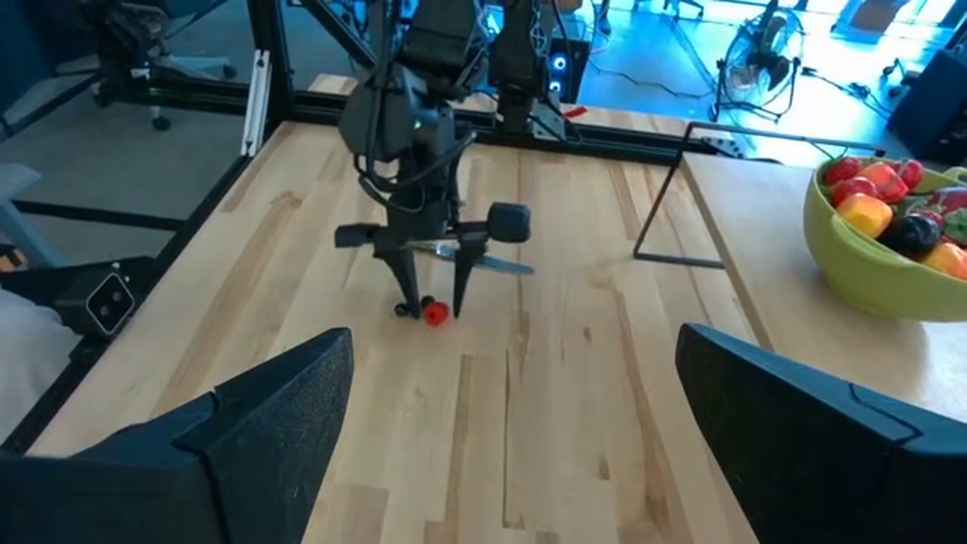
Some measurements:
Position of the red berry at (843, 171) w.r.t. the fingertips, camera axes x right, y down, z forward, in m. 0.260, -0.091, 0.253
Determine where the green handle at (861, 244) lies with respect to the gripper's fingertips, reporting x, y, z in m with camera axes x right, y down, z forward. 0.225, -0.034, 0.190
